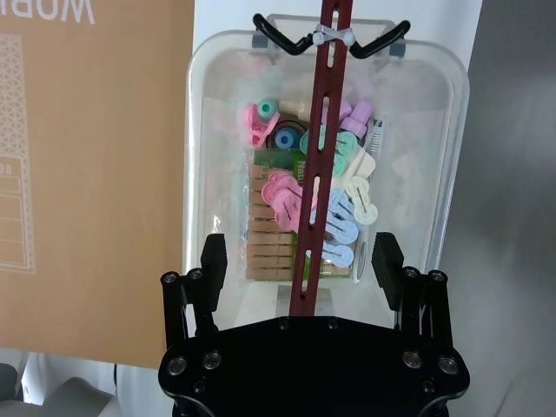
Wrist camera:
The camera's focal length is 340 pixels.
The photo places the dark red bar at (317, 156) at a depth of 225 mm.
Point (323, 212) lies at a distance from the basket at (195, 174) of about 101 mm.
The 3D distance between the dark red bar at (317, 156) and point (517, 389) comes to 1392 mm.
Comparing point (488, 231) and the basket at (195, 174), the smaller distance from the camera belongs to the basket at (195, 174).
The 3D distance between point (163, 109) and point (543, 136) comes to 1039 mm.
